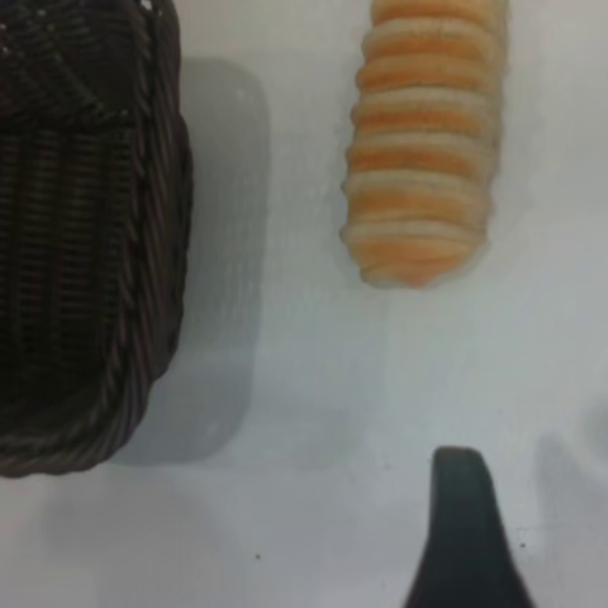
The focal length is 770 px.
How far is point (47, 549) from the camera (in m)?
0.369
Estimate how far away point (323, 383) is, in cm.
34.7
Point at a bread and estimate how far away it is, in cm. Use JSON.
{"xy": [426, 117], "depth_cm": 31.3}
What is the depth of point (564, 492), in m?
0.312
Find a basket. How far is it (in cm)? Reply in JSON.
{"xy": [60, 155], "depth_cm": 39.0}
